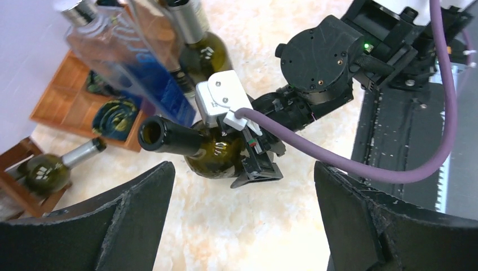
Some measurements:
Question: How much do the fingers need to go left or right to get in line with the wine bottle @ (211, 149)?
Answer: 3.4 centimeters to the left to line up with the wine bottle @ (211, 149).

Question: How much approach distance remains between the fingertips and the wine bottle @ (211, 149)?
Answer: 7.6 centimeters from the fingertips.

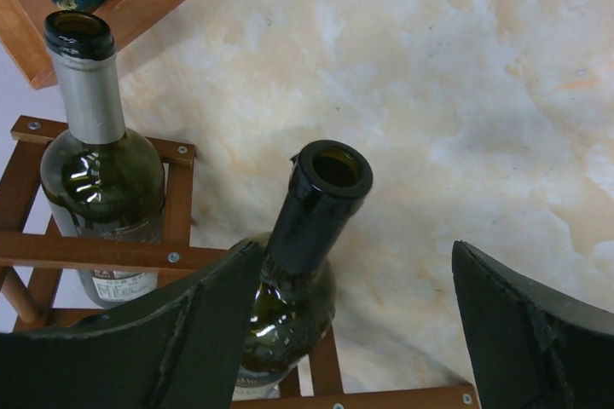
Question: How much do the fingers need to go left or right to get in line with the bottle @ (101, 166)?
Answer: 16.2 centimeters to the left to line up with the bottle @ (101, 166).

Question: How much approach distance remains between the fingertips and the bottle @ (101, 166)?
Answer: 8.7 centimeters from the fingertips.

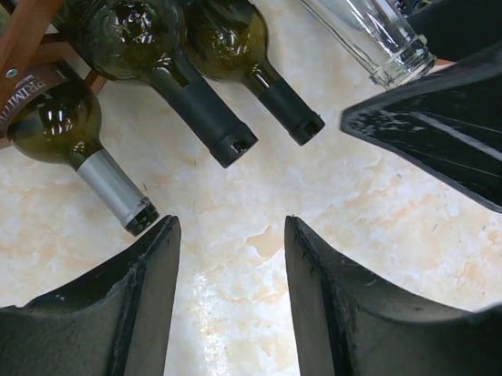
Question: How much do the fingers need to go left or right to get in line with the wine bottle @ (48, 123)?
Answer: 13.5 centimeters to the left to line up with the wine bottle @ (48, 123).

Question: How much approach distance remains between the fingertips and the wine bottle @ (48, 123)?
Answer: 13.5 centimeters from the fingertips.

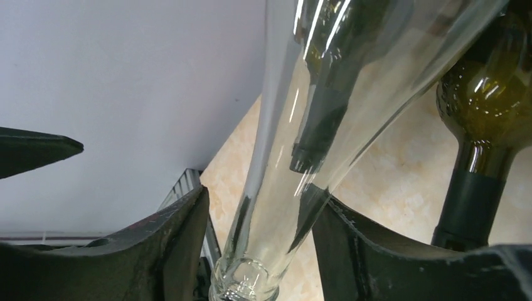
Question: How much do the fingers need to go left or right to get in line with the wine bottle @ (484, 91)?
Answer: 13.7 centimeters to the right to line up with the wine bottle @ (484, 91).

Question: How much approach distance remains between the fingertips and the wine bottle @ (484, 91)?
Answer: 5.3 centimeters from the fingertips.

